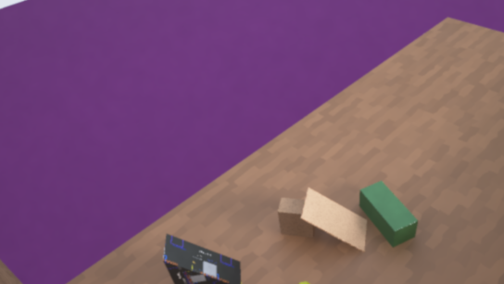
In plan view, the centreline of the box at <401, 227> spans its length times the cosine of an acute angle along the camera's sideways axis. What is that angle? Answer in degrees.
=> approx. 69°
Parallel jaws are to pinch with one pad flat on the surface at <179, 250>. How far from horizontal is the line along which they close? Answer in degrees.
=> approx. 44°
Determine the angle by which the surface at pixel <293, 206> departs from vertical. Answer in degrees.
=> approx. 90°
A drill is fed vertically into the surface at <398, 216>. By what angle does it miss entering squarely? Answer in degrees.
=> approx. 0°
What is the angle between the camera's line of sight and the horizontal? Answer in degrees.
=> approx. 40°
